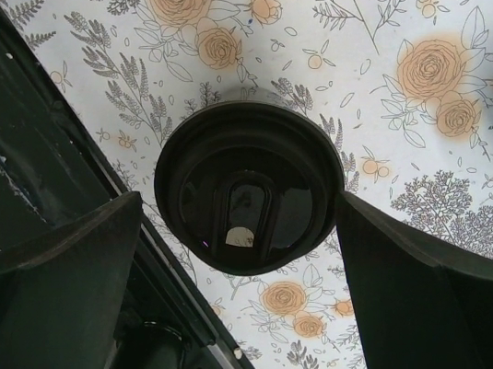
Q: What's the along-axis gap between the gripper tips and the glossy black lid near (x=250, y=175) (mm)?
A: 9 mm
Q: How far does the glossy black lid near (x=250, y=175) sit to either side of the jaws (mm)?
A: right: 5 mm
